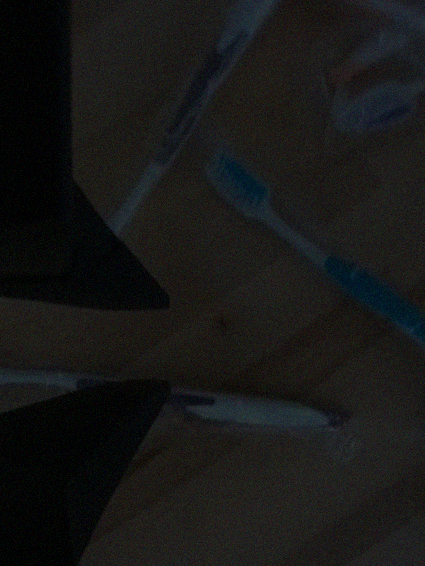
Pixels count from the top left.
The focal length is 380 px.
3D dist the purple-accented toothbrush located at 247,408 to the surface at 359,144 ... 12.6 centimetres.
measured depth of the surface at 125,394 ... 8.8 centimetres.
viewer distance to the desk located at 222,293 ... 17.2 centimetres.
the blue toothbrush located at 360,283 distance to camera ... 15.8 centimetres.
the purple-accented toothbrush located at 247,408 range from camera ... 16.0 centimetres.
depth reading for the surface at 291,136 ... 17.5 centimetres.
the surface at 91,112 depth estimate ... 18.0 centimetres.
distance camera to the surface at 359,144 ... 17.4 centimetres.
